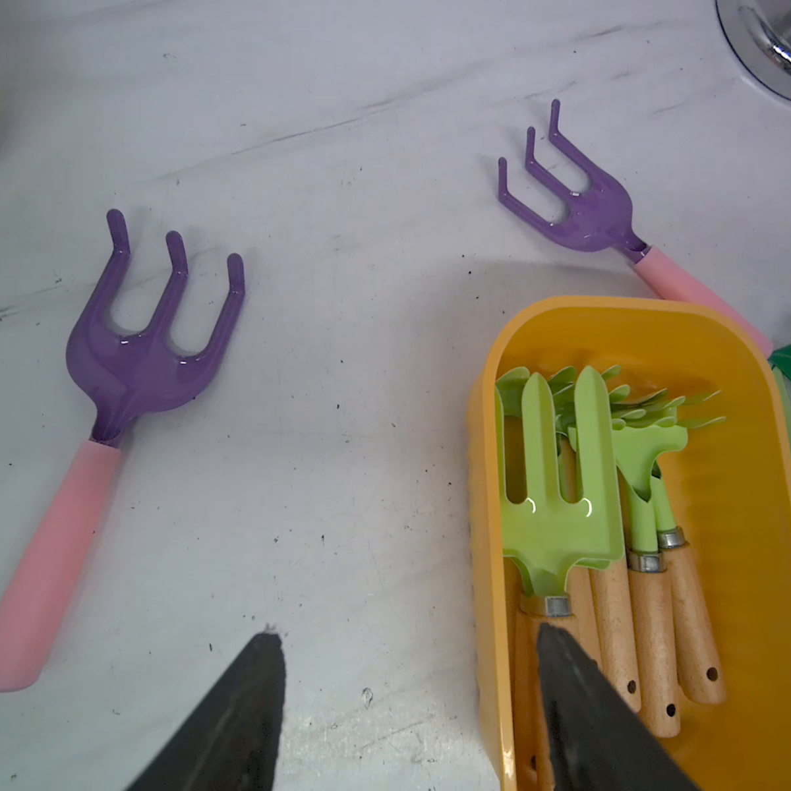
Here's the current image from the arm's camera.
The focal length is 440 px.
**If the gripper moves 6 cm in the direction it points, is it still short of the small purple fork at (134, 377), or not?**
yes

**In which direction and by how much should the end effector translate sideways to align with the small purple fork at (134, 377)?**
left: 13.3 cm

